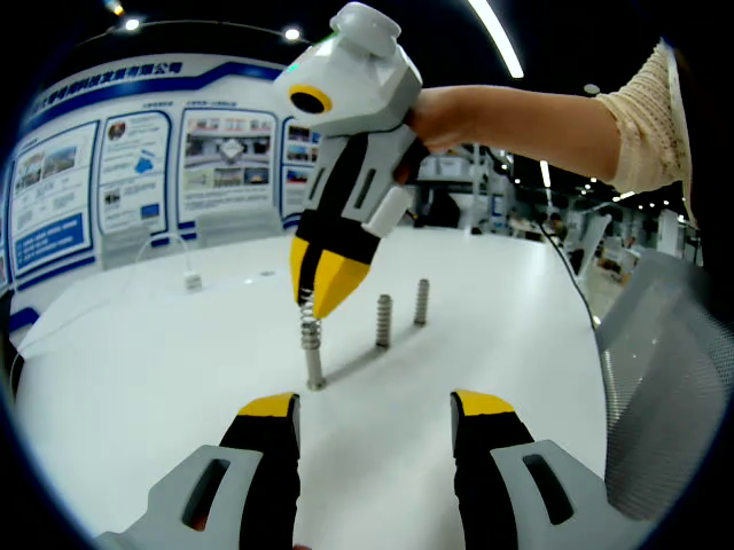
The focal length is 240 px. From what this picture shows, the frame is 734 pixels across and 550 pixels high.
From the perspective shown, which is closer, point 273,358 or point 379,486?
point 379,486

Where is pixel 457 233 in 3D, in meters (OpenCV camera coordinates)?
(0.517, -0.287, 1.378)

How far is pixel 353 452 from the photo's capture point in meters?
0.129

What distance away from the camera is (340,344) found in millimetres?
255

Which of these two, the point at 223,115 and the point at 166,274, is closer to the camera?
the point at 166,274

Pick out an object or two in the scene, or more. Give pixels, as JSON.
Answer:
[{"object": "small spring", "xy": [307, 315]}]

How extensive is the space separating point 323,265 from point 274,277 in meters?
0.369

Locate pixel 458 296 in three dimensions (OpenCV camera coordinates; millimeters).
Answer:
(151, 26, 401)

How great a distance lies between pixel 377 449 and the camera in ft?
0.431

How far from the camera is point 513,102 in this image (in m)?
0.124

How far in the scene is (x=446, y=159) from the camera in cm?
228.4

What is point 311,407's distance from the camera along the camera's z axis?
0.166 m

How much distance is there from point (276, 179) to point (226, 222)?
4.395 feet

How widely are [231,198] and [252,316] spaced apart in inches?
77.88

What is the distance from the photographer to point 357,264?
14.3cm

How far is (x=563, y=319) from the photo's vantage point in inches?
11.97

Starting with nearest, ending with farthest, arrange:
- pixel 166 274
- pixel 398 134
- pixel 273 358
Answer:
pixel 398 134 < pixel 273 358 < pixel 166 274

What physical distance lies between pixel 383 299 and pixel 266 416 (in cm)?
16.7
